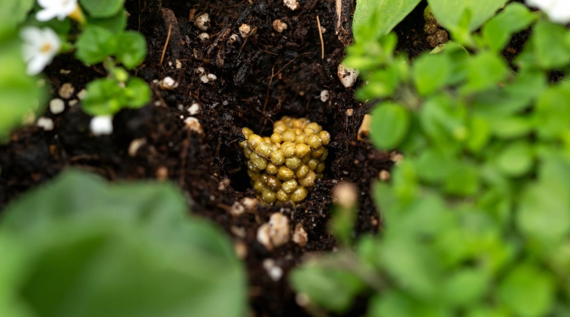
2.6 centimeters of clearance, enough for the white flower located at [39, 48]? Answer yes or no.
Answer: yes
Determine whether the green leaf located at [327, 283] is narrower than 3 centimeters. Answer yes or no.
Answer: yes
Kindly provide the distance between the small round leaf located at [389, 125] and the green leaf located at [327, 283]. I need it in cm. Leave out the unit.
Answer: 3.9
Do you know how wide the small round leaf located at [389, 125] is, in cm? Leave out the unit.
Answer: 1.1
